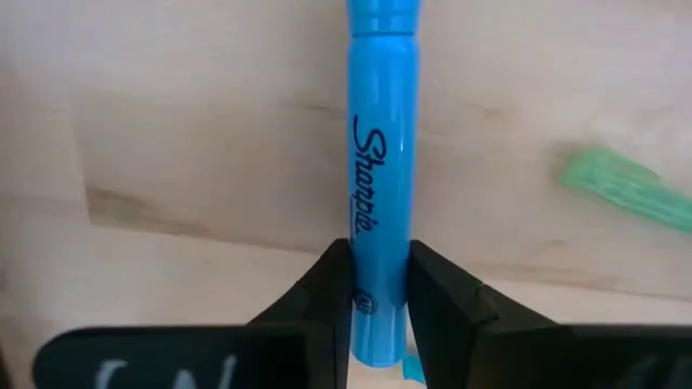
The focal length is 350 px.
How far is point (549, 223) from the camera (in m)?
0.124
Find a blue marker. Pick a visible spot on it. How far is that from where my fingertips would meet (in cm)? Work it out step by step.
Where the fingertips would meet: at (381, 259), depth ≈ 11.0 cm
Blue marker: at (383, 57), depth ≈ 7.5 cm
Forward = object depth - fingertip depth = 7.5 - 11.0 = -3.5 cm
Right of the fingertips ≈ -0.3 cm
Down from the fingertips ≈ -4.9 cm
Distance = √(forward² + right² + down²) = √((-3.5)² + (-0.3)² + (-4.9)²) = 6.0 cm
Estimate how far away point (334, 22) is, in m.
0.094
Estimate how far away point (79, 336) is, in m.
0.035
